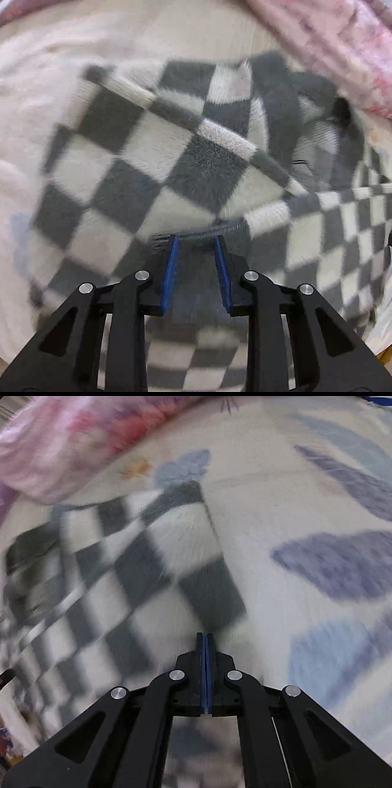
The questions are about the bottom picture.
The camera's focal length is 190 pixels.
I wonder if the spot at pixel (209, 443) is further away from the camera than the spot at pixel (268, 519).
Yes
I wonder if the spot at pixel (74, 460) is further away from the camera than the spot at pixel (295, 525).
Yes
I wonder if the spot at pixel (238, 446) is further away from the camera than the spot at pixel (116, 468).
No
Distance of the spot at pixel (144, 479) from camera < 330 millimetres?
Yes
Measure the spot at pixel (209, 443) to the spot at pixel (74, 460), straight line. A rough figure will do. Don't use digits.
Two hundred seven millimetres
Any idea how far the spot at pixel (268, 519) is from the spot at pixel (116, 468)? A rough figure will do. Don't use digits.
Two hundred twenty-one millimetres
